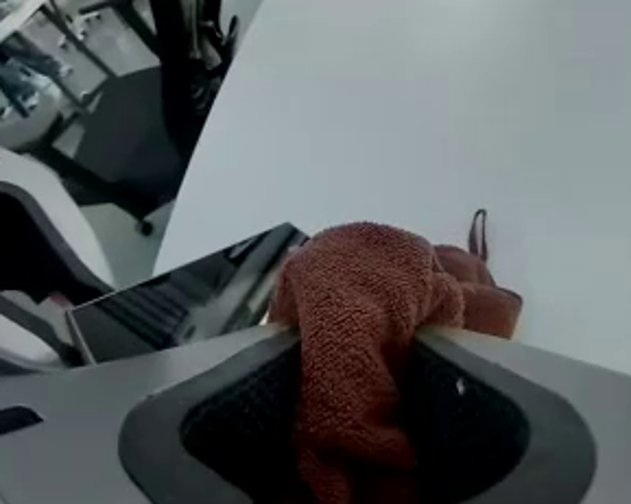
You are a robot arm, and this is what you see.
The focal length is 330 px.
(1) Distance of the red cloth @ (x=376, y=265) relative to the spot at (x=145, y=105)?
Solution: About 1024 mm.
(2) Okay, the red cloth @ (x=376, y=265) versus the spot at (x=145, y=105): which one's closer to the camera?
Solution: The red cloth @ (x=376, y=265).
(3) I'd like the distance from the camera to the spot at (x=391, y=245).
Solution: About 104 mm.
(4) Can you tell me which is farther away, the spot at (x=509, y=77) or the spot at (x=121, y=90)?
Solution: The spot at (x=121, y=90).
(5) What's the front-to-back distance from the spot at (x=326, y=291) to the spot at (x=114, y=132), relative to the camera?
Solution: About 761 mm.
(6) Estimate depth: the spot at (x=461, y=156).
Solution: About 212 mm.
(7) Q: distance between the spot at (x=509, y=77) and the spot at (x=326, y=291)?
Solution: About 258 mm.
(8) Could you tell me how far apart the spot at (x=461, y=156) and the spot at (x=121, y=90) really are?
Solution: About 1158 mm.
